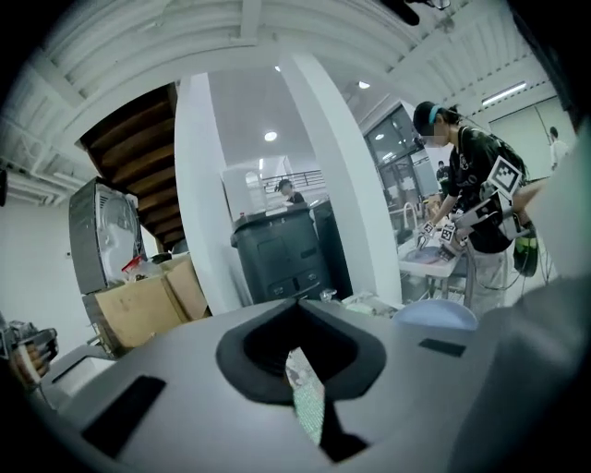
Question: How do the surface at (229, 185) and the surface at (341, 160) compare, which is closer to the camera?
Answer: surface at (341, 160)

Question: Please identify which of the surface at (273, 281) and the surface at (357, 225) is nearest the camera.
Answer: surface at (357, 225)

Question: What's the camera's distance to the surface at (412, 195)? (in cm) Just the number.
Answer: 412.0

